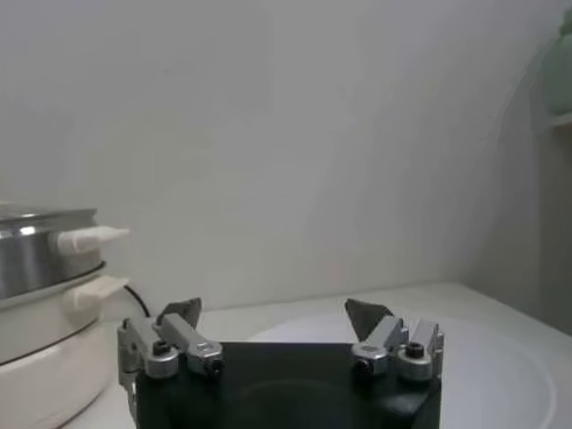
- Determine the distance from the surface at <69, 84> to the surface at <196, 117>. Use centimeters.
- Best guess: 24.7 cm.
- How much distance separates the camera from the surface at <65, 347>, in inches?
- That's 14.5 in.
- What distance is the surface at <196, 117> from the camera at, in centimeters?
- 70.8 cm from the camera.
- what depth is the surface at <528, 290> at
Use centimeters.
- Maybe 79.1 cm.
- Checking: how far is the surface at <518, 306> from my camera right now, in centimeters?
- About 79.2 cm.
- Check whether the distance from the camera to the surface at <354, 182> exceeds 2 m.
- no
